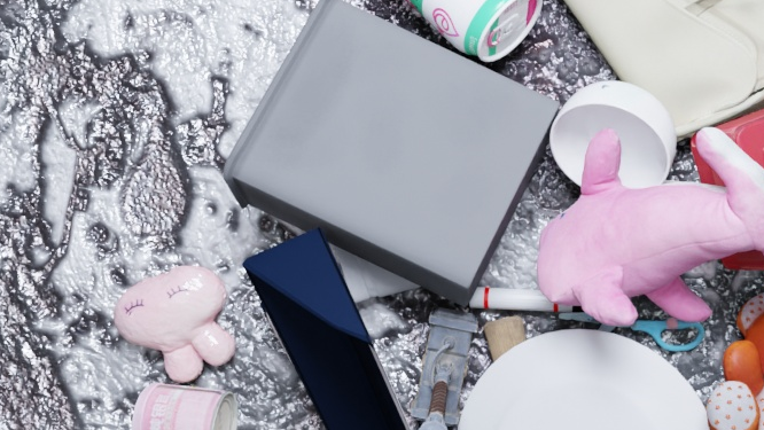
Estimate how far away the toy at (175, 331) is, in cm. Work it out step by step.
Edge pixels: (121, 334), (231, 335)
True size ~ 10.3 cm
Apparent size = sqrt((231 - 121)**2 + (335 - 334)**2) = 110 px
Focal length ~ 1050 px
Depth = focal length * true size / apparent size = 1050 * 10.3 / 110 = 98.3 cm
